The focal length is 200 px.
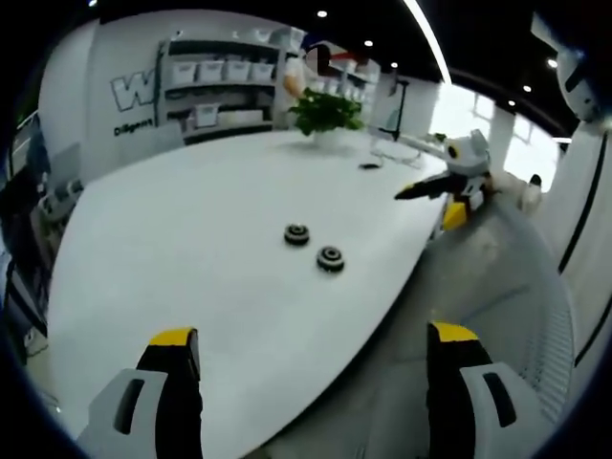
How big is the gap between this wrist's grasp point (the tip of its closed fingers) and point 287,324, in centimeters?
12.1

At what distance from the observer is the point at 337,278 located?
290 millimetres

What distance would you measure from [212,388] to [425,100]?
577.5cm

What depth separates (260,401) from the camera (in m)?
0.144

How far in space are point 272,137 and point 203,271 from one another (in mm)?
1077

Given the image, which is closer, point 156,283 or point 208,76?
point 156,283

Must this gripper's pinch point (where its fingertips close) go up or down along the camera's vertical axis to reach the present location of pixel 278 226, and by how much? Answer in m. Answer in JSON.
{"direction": "up", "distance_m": 0.074}

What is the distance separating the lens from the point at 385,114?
4.278 meters

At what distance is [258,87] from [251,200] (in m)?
2.836

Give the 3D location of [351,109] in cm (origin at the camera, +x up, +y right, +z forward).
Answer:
(57.2, 18.9, 79.2)

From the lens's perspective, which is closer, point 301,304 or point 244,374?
point 244,374

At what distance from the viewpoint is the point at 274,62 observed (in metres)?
2.085

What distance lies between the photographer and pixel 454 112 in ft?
10.889

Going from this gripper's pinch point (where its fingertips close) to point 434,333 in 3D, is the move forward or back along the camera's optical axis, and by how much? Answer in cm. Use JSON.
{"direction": "back", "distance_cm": 2.8}

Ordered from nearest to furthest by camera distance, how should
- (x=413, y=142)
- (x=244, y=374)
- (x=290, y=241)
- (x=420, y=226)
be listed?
(x=244, y=374) → (x=290, y=241) → (x=420, y=226) → (x=413, y=142)

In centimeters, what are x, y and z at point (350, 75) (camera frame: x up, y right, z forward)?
(300.1, 76.0, 291.4)

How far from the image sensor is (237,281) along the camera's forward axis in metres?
0.265

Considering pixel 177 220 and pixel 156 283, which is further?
pixel 177 220

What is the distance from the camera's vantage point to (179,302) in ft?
0.715

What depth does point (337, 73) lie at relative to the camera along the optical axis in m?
2.816

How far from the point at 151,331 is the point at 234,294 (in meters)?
0.129

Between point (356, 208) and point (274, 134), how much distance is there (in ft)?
3.356

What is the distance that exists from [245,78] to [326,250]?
2410mm

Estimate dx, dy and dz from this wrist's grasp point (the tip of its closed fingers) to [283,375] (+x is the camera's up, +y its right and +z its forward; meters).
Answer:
(-0.086, -0.031, 0.056)

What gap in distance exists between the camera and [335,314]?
241 millimetres

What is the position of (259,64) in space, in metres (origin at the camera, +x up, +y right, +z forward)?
(1.965, -0.583, 1.690)

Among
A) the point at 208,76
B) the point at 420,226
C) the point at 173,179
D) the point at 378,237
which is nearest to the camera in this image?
the point at 378,237
